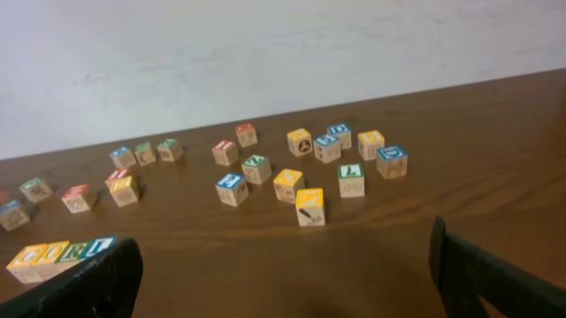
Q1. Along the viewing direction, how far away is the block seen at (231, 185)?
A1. 14.7 inches.

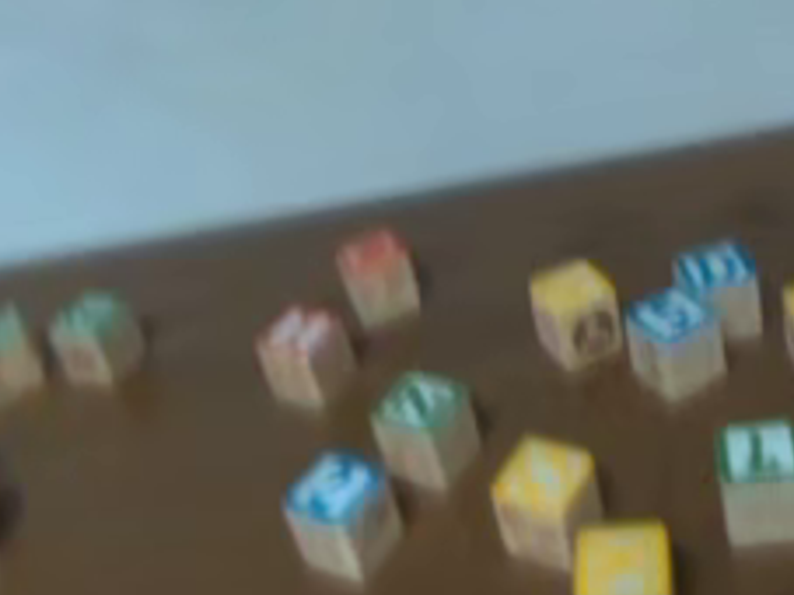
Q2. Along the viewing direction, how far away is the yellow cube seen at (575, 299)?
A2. 19.7 inches.

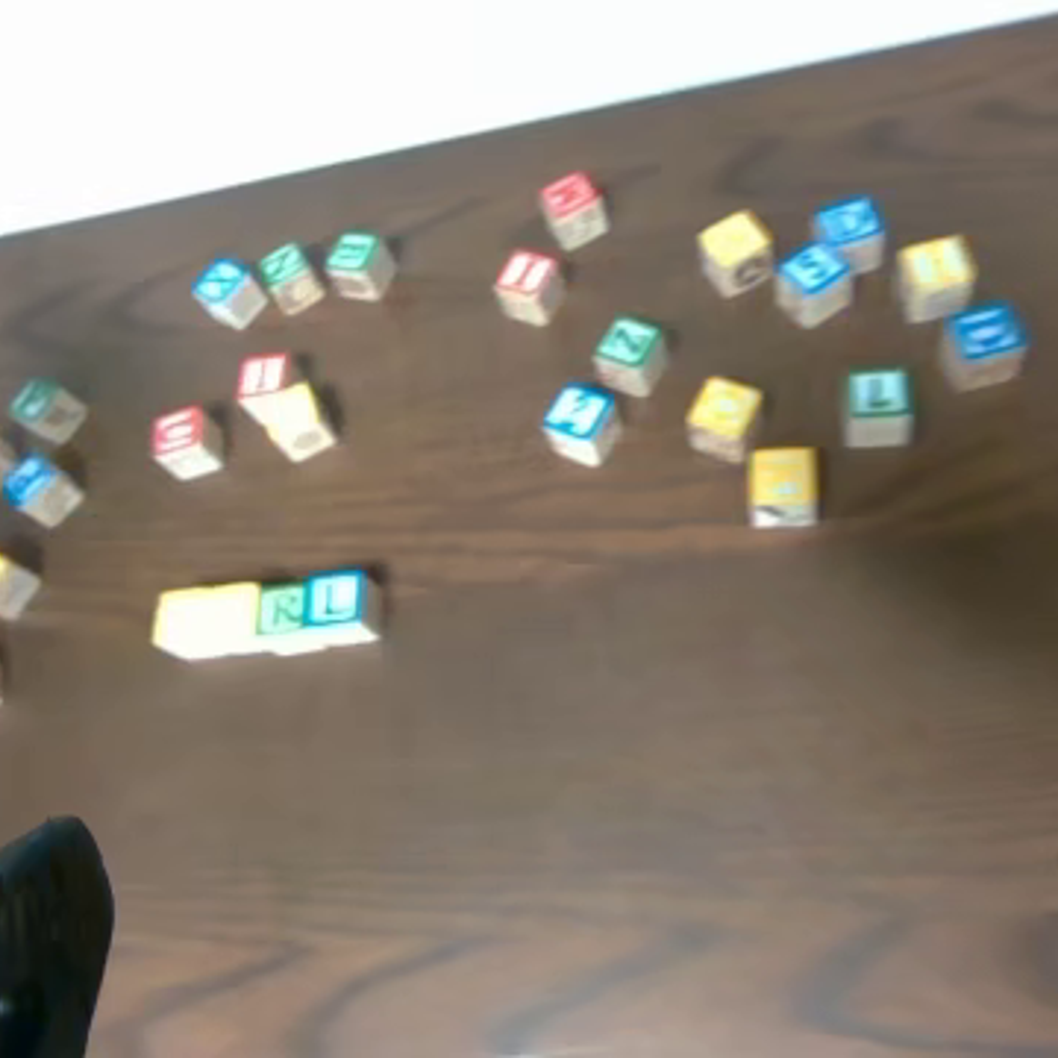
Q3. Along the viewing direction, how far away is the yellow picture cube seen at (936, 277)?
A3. 20.1 inches.

